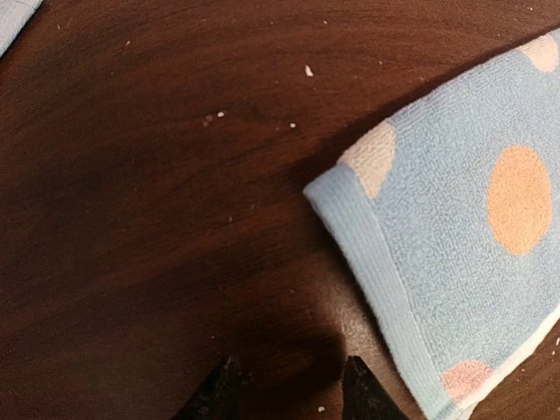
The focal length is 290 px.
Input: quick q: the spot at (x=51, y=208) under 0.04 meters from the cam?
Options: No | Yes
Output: No
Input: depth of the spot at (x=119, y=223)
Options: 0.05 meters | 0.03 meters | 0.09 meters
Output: 0.09 meters
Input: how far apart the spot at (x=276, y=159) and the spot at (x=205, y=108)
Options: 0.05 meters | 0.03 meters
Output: 0.03 meters
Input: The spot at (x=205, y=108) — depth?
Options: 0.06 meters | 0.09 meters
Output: 0.09 meters
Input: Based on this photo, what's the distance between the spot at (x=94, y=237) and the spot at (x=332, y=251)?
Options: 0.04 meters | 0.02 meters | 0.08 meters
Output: 0.08 meters
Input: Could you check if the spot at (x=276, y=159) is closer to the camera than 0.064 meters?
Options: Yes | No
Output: No
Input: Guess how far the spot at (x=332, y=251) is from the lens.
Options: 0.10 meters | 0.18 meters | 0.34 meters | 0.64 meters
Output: 0.10 meters
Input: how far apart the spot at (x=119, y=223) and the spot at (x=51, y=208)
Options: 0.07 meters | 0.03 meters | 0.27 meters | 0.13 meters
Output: 0.03 meters
